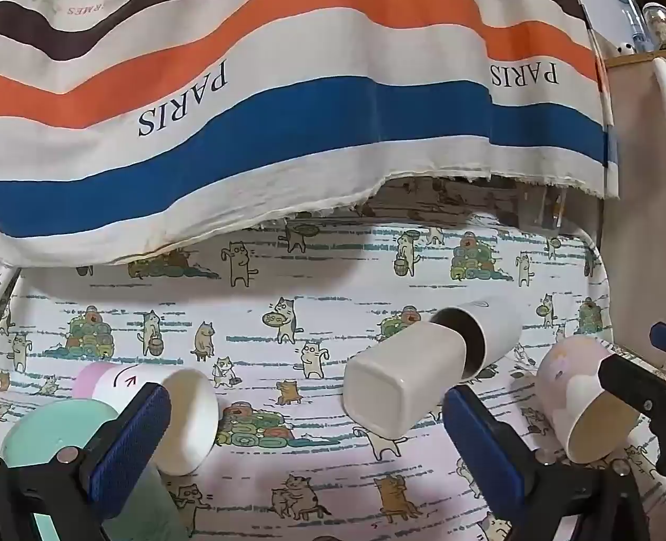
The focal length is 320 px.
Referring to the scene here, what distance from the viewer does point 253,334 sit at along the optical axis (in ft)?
1.14

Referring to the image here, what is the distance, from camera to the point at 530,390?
0.938ft

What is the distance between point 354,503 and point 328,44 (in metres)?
0.35

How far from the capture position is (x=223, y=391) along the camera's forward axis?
0.29 m

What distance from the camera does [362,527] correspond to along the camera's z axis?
0.15m

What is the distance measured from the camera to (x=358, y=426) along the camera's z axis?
24.8 centimetres

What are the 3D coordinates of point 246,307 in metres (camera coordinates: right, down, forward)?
(-0.097, 0.041, 0.351)

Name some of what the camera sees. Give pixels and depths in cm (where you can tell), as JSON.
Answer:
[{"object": "white-and-pink cup", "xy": [180, 414], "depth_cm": 21.4}, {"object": "square white cup", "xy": [401, 383], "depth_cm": 21.5}, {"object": "mint cup", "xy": [57, 447]}, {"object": "cat-print cloth", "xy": [295, 530], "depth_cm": 14.5}, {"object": "white cylinder cup", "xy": [489, 336], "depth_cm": 29.1}]

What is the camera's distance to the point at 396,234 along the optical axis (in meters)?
0.38

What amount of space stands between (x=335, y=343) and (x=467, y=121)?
292 millimetres

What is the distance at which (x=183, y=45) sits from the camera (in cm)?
27.0

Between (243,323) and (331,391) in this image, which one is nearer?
(331,391)

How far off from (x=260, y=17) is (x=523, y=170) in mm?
396

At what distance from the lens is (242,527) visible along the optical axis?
5.60 inches

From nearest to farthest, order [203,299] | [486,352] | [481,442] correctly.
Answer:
1. [481,442]
2. [486,352]
3. [203,299]

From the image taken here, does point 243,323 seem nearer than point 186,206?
No

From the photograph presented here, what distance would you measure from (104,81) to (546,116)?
561 mm

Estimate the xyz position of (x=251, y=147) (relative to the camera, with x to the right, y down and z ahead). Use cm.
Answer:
(-6.3, -9.9, 23.9)
